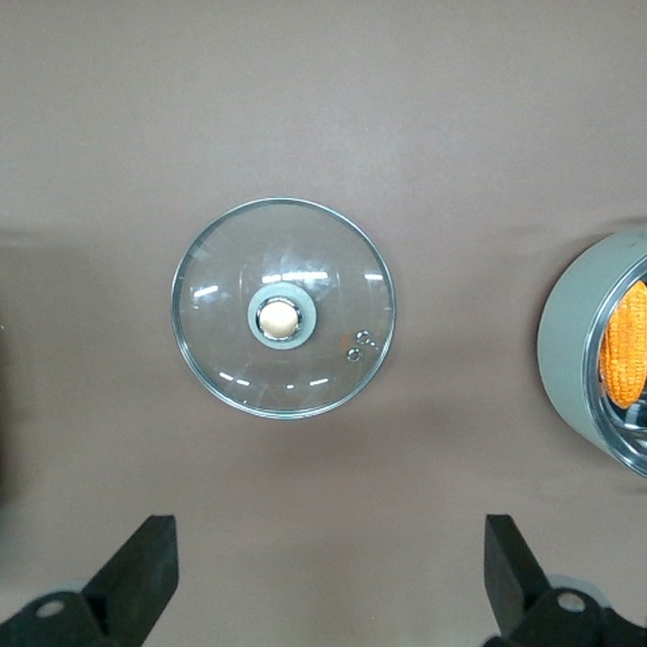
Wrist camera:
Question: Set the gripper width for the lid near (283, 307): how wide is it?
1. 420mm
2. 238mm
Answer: 2. 238mm

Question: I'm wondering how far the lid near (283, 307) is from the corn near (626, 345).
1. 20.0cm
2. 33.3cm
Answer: 2. 33.3cm

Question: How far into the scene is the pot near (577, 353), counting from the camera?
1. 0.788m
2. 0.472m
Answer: 2. 0.472m

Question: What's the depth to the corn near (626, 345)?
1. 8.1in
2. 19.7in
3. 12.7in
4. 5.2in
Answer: 2. 19.7in

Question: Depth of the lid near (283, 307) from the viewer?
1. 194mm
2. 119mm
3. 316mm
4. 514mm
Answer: 4. 514mm

